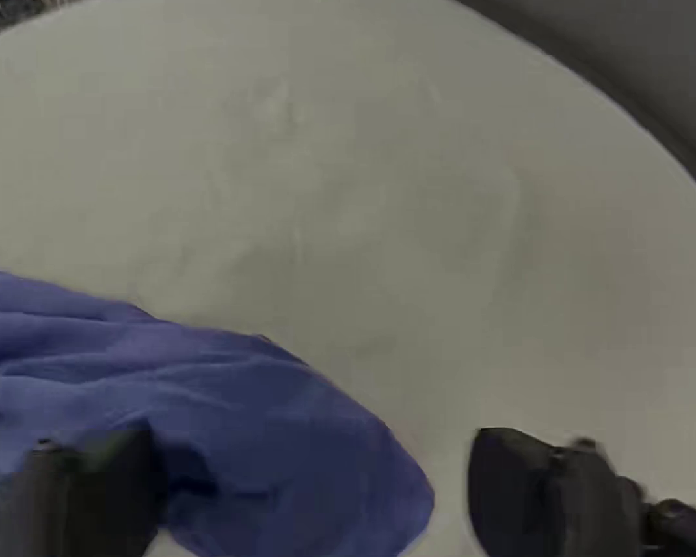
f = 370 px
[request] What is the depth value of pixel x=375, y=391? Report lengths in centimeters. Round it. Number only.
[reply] 17
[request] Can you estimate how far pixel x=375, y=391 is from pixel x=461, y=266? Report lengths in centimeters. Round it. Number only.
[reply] 9
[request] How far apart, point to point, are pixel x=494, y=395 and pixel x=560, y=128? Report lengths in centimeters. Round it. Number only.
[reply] 31
